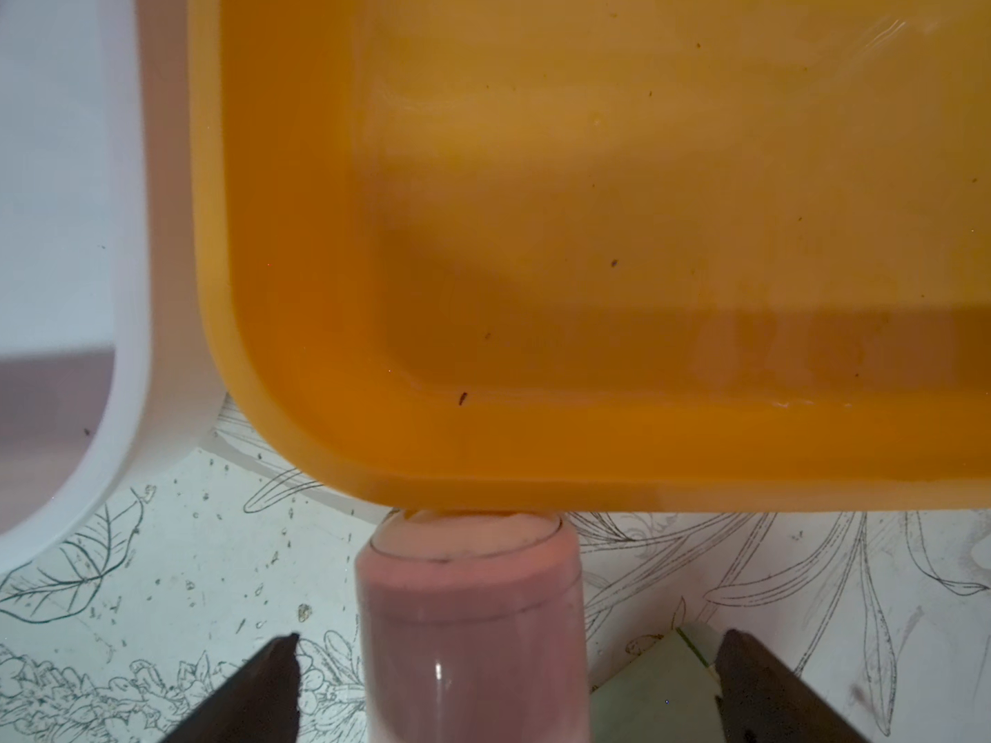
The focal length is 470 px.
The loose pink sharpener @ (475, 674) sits 0.8 centimetres from the gripper's fingertips.
